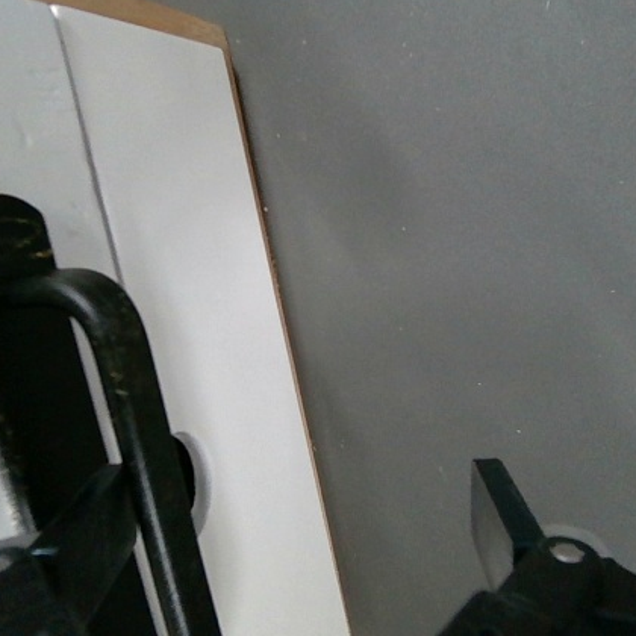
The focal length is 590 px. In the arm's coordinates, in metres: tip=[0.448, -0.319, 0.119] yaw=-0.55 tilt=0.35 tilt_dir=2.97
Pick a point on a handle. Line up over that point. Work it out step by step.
Handle: pixel (135, 394)
Where the gripper would land: (409, 351)
Gap right in the image ≈ -0.027 m
Gap up in the image ≈ 0.043 m (measured in the arm's xy plane; from this camera angle, the point appears below the landing spot)
Image right, in the arm's axes = (cos(yaw), sin(yaw)) = (cos(-0.55), sin(-0.55)) = (0.853, -0.523)
Image up, in the arm's axes = (-sin(yaw), cos(yaw)) = (0.523, 0.853)
Move = gap right × image right + gap up × image up = -0.027 × (0.853, -0.523) + 0.043 × (0.523, 0.853) = (-0.001, 0.051) m
Target = tip + move = (0.448, -0.319) + (-0.001, 0.051) = (0.447, -0.268) m
Length of the move = √((-0.001)² + 0.051²) = 0.051 m
Already lined up (within 0.02 m)? 0.051 ≥ 0.02, so no
